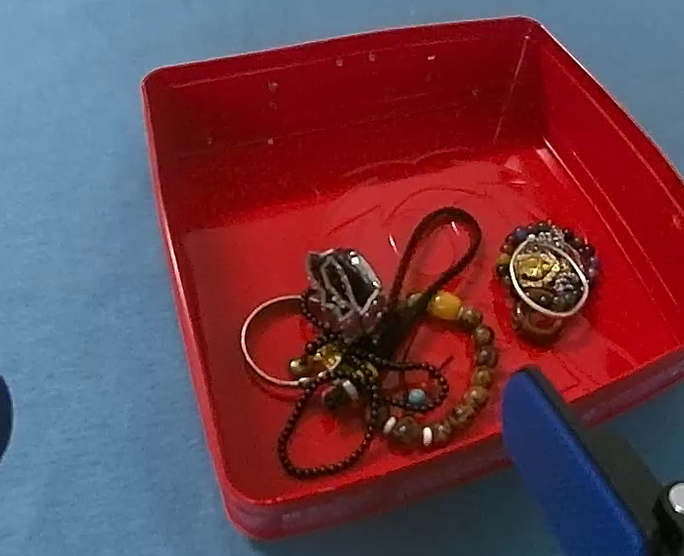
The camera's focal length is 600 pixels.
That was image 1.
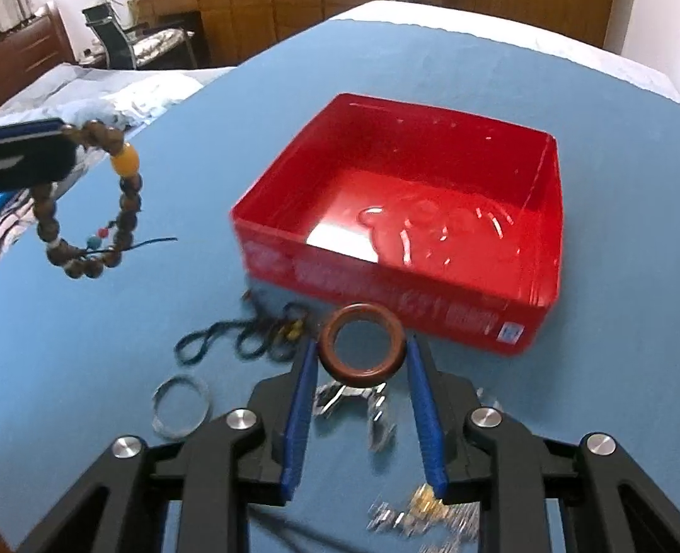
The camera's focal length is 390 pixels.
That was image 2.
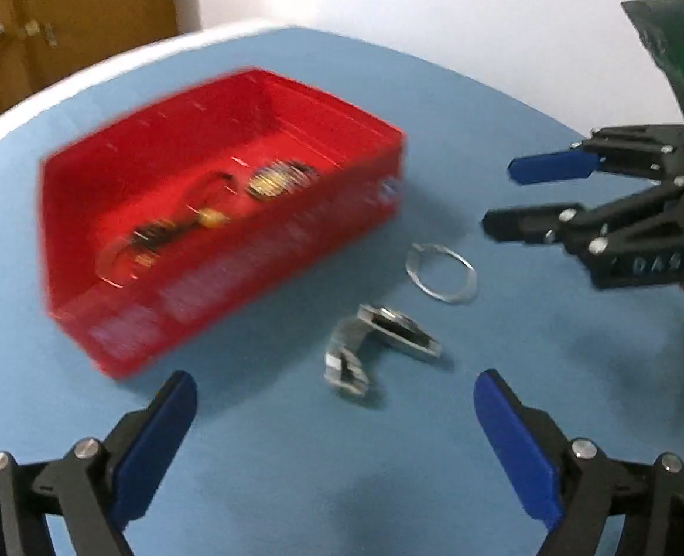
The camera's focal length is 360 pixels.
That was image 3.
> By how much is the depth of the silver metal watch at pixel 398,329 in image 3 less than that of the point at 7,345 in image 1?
7.0 centimeters.
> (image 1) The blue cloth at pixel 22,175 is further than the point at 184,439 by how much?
7.8 centimeters.
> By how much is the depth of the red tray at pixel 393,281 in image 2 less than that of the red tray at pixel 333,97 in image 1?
9.0 centimeters.
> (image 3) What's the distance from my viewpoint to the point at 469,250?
26.0 centimeters.
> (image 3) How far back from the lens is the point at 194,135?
34.1 centimeters.
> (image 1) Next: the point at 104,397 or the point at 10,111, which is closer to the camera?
The point at 104,397.
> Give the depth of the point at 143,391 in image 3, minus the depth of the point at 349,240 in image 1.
-13.7 centimeters.
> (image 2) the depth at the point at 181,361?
27.9 centimeters.
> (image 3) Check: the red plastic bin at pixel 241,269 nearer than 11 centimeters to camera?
No.
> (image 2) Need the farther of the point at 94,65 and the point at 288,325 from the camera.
The point at 94,65.
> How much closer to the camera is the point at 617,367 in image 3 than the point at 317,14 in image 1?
25.7 centimeters.
